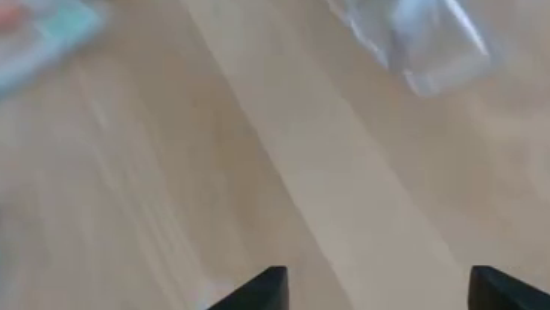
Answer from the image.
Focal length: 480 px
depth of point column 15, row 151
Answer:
Roughly 25.8 centimetres.
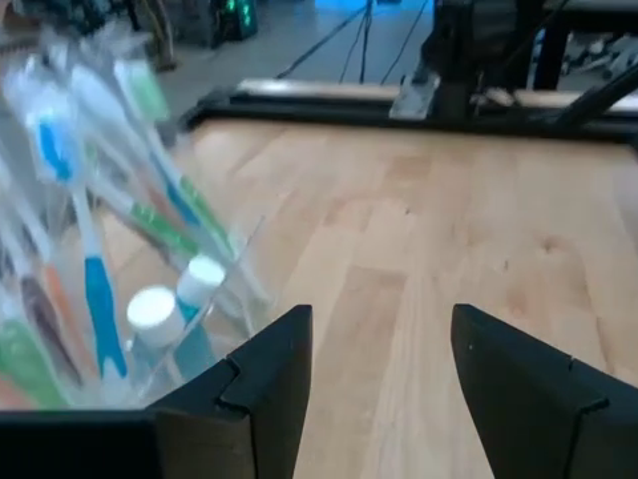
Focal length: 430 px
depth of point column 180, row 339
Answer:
Roughly 22.0 centimetres.
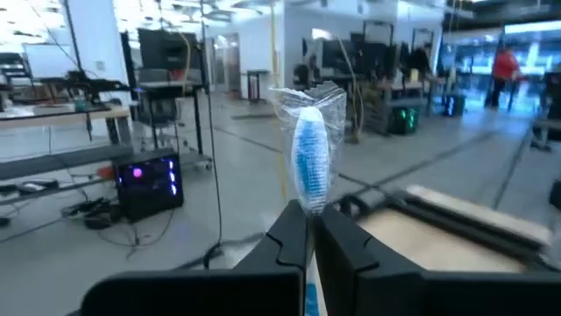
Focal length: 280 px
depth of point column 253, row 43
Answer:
Roughly 586.3 centimetres.
